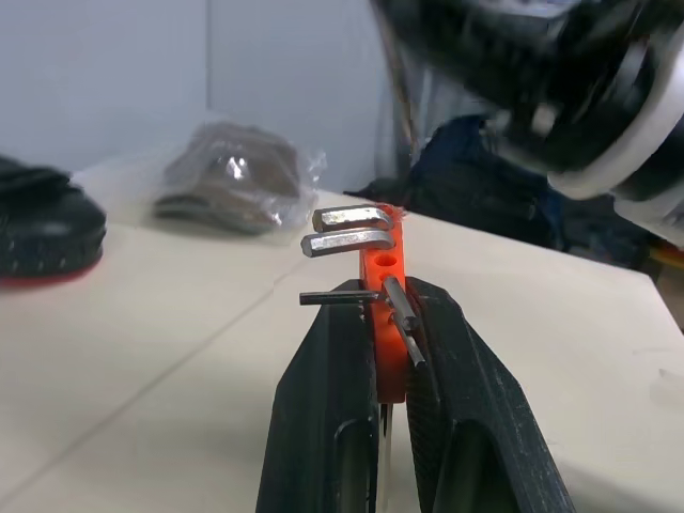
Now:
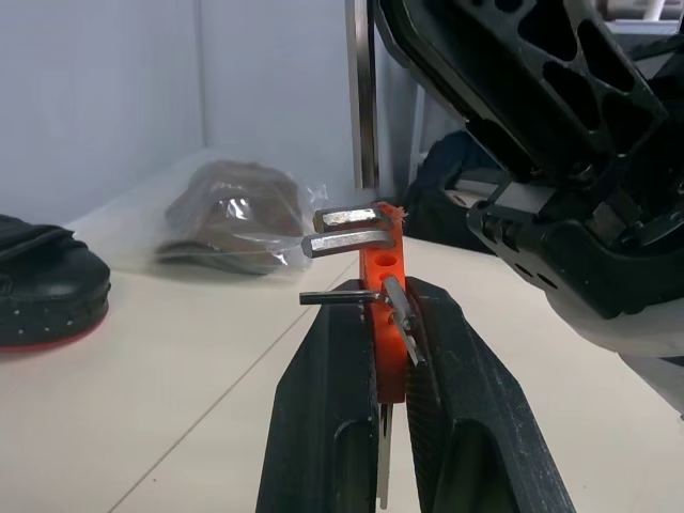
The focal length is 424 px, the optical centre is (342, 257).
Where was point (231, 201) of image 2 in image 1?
[230, 160]
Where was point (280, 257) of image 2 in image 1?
[276, 216]
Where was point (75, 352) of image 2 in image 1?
[67, 291]
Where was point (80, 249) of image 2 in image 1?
[77, 193]
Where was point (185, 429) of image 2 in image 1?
[171, 365]
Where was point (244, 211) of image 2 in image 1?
[242, 170]
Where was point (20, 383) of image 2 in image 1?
[13, 315]
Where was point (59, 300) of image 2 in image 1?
[54, 238]
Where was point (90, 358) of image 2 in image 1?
[82, 297]
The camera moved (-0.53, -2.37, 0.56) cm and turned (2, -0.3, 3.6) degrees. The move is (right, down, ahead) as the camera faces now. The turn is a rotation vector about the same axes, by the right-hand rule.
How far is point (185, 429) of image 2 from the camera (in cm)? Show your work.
Same point in image 1: (171, 365)
Lens distortion: small
Corrected for the turn = (171, 365) rotated by (-2, 0.3, -3.6) degrees = (180, 391)
Parallax in y = 391 - 429 = -38 px
Pixels from centre = 391 - 257 = 134 px
Depth = (focal length * move down - pixels from centre * move ahead) / parallax = (424 * (-2.37) - 134 * 0.56) / (-38) = (-1004.88 - 75.04) / (-38) = -1079.92 / (-38) = 28.4 cm
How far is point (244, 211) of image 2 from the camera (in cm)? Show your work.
Same point in image 1: (242, 170)
Lens distortion: small
Corrected for the turn = (242, 170) rotated by (-2, 0.3, -3.6) degrees = (240, 192)
Parallax in y = 192 - 211 = -19 px
Pixels from centre = 192 - 257 = -65 px
Depth = (focal length * move down - pixels from centre * move ahead) / parallax = (424 * (-2.37) - (-65) * 0.56) / (-19) = (-1004.88 - (-36.4)) / (-19) = -968.48 / (-19) = 51.0 cm
